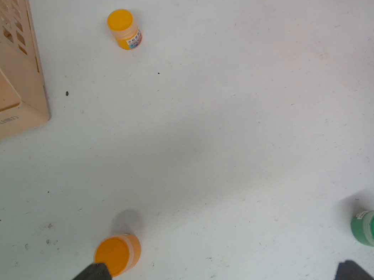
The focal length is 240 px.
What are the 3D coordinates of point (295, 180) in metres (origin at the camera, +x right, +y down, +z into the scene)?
(0.123, 0.043, 0.257)

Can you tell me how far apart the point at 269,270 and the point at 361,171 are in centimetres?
14.8

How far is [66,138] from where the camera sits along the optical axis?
0.309m

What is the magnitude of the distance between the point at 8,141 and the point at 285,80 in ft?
1.122

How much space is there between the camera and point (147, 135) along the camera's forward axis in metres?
0.297

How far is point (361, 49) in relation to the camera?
29.1cm

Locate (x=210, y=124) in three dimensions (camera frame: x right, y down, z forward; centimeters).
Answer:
(3.0, -1.7, 29.0)

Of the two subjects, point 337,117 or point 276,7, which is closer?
point 337,117

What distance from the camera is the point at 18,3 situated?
0.351 m

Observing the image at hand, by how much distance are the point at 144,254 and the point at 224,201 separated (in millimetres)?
97

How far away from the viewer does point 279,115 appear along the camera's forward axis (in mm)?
281

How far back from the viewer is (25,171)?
0.304 m

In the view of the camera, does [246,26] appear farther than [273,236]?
Yes

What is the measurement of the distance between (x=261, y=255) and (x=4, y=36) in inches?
13.84

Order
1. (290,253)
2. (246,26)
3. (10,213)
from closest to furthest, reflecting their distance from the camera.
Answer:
(290,253), (10,213), (246,26)

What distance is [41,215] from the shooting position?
287mm

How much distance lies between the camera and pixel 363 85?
0.908ft

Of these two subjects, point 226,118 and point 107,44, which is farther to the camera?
point 107,44

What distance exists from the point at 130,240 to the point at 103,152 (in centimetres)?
10.3

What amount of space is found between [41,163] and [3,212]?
0.192 feet

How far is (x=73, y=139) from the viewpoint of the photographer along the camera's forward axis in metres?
0.308

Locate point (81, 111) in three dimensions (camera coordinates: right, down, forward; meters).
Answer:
(-0.126, -0.034, 0.317)

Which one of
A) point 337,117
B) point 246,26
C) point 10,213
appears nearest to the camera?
point 337,117
